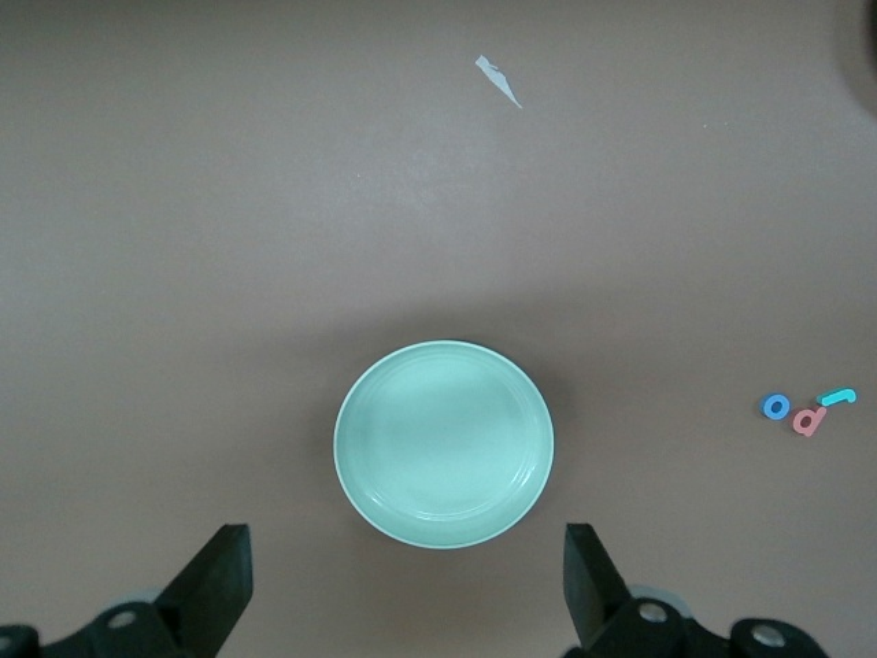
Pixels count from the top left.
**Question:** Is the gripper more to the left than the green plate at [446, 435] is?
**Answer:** Yep

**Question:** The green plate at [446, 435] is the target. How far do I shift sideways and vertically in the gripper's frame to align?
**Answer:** 0.5 inches right / 2.4 inches down

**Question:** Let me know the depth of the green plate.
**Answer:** 19.6 inches

